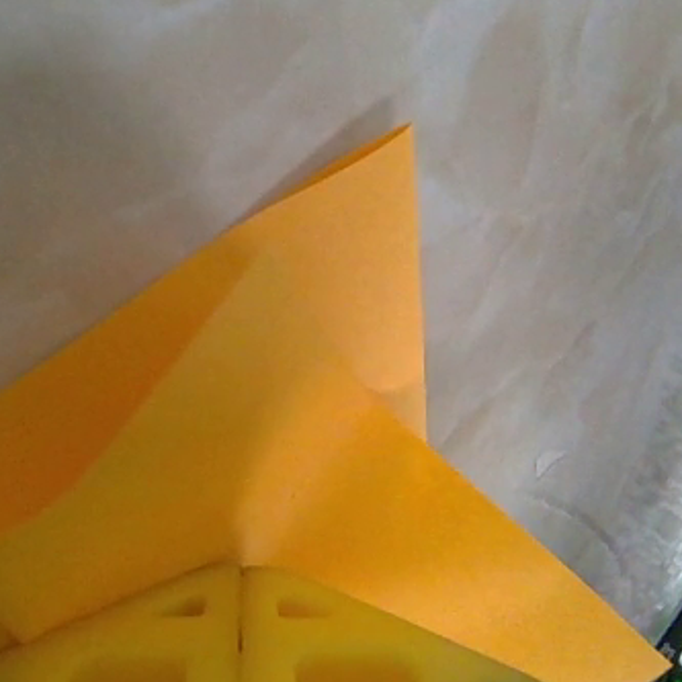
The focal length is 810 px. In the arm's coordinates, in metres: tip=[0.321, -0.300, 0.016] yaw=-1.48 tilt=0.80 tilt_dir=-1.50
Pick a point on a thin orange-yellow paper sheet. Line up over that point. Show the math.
Thin orange-yellow paper sheet: at (234, 420)
Where the gripper would land: (228, 599)
Error right in the picture ≈ -0.001 m
Error up in the picture ≈ 0.028 m
Picture right, in the arm's axes = (cos(yaw), sin(yaw)) = (cos(-1.48), sin(-1.48)) = (0.091, -0.996)
Picture up, in the arm's axes = (-sin(yaw), cos(yaw)) = (0.996, 0.091)
Move = error right × picture right + error up × picture up = -0.001 × (0.091, -0.996) + 0.028 × (0.996, 0.091) = (0.028, 0.004) m
Target = tip + move = (0.321, -0.300) + (0.028, 0.004) = (0.349, -0.296) m
Length of the move = √(0.028² + 0.004²) = 0.028 m
Lined up already (within 0.02 m)? 0.028 ≥ 0.02, so no
